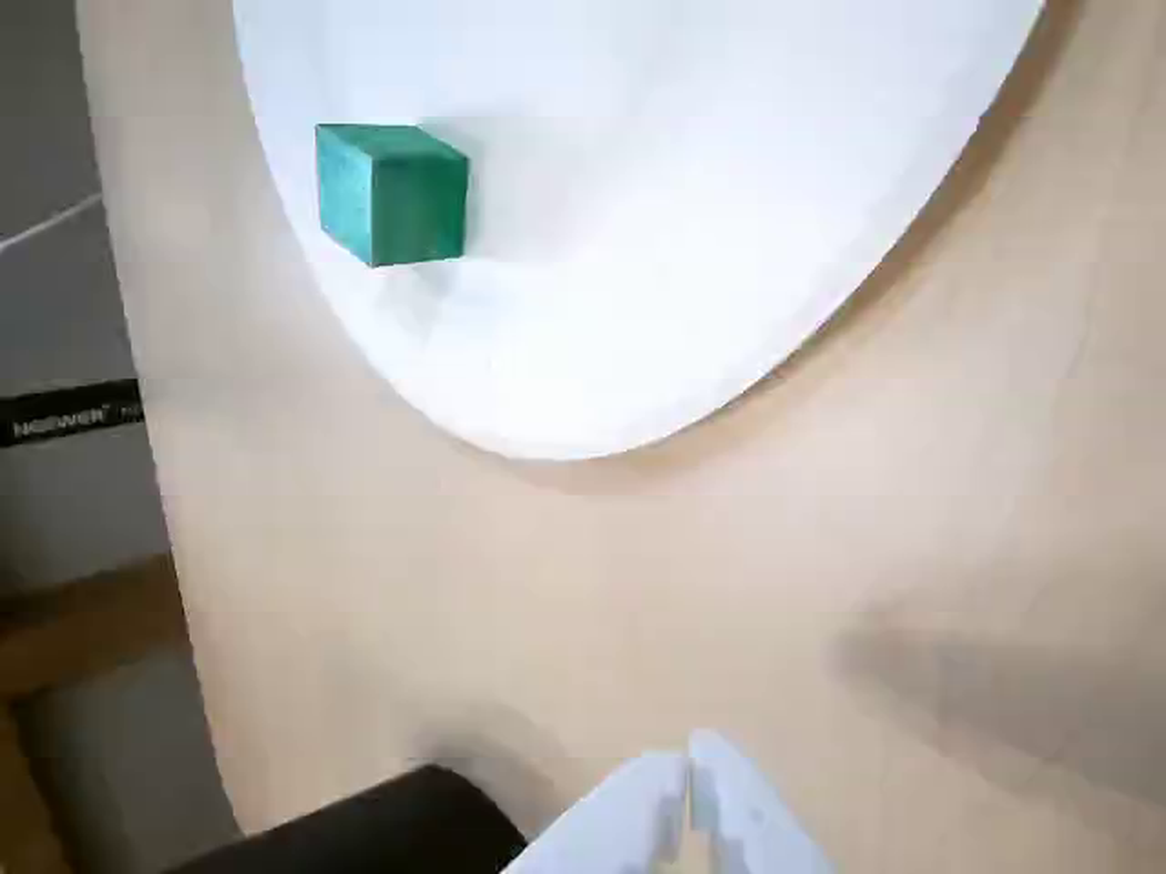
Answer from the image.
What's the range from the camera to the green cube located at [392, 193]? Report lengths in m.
0.122 m
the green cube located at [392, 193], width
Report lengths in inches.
1.2 in
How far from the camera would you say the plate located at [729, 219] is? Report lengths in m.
0.099 m
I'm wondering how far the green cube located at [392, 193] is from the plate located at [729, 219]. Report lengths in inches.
2.5 in
